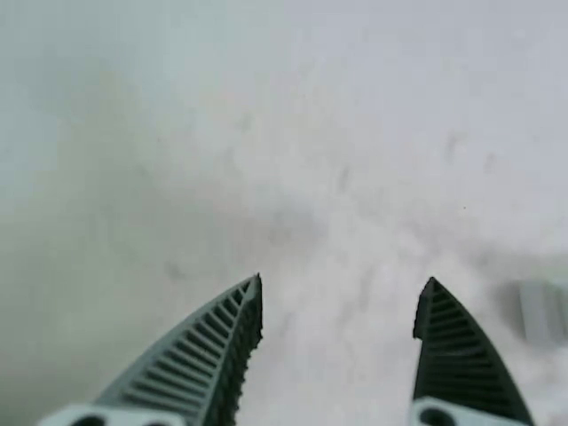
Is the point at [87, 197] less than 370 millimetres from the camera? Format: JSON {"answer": true}
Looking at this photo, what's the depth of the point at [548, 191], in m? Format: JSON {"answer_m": 0.184}
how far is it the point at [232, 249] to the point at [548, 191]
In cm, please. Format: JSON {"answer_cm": 14.6}
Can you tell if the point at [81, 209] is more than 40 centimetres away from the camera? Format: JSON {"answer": false}
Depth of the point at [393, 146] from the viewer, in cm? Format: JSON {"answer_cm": 18.9}
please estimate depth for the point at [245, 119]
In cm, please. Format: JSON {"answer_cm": 19.3}
